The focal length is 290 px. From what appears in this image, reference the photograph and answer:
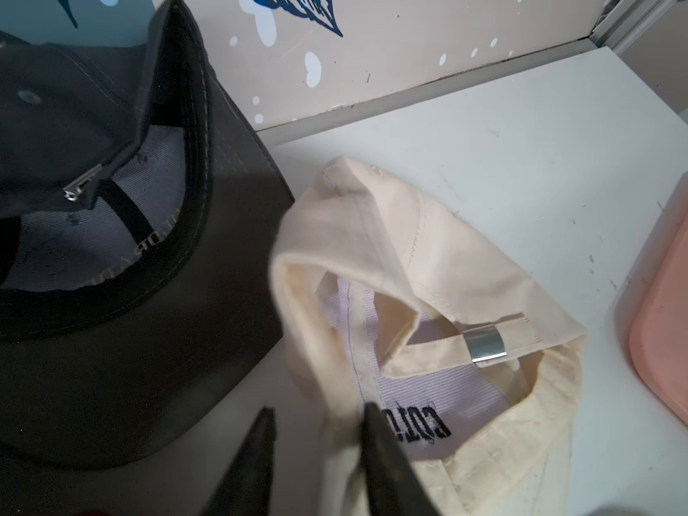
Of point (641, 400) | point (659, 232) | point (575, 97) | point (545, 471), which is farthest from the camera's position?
point (575, 97)

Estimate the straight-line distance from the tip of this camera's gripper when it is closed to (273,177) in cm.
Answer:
10.4

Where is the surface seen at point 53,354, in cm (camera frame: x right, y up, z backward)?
(-13.5, -4.2, -12.2)

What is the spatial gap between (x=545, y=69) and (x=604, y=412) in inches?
13.67

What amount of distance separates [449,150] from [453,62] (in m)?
0.142

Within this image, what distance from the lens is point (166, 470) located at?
15.3 cm

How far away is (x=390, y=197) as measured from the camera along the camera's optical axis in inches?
6.92

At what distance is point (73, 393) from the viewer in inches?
4.85

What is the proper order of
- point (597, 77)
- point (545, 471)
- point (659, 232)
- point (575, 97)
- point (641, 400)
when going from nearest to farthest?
point (545, 471) < point (641, 400) < point (659, 232) < point (575, 97) < point (597, 77)

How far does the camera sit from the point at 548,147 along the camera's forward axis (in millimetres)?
317

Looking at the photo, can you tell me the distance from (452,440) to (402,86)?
1.072 feet

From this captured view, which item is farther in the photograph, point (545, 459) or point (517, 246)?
point (517, 246)

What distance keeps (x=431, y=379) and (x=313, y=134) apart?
0.211 metres

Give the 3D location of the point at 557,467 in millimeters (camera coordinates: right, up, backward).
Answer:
(123, -113, -183)

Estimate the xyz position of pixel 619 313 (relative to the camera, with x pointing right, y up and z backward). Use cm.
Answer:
(22.2, -4.2, -26.0)

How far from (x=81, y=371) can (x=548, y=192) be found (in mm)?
374

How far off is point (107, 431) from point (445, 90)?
0.390m

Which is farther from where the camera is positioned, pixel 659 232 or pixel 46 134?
pixel 659 232

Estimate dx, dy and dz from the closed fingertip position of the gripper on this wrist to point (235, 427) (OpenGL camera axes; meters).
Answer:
(-0.055, -0.046, -0.072)

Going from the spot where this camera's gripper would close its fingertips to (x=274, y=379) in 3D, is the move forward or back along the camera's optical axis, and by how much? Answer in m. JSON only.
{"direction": "forward", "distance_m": 0.086}

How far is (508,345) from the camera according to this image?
19.3cm

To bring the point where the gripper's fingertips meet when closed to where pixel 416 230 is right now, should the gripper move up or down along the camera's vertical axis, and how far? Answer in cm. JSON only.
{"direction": "up", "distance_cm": 6.5}

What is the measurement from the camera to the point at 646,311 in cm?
25.7

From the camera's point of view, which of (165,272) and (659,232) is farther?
(659,232)

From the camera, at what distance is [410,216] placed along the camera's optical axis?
18.6 centimetres

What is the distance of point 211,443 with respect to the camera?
16.2 cm

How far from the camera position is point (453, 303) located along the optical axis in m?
0.202
